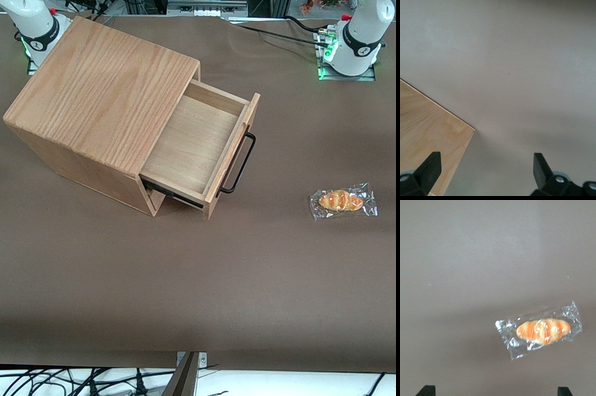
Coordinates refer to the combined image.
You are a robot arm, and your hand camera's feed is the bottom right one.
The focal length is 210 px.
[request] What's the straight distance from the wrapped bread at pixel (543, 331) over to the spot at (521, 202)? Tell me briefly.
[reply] Looks like 0.308 m.
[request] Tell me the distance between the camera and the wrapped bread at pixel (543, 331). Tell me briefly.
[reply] 0.502 m from the camera.
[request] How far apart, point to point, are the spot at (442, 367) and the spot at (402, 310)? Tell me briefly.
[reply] About 0.175 m apart.
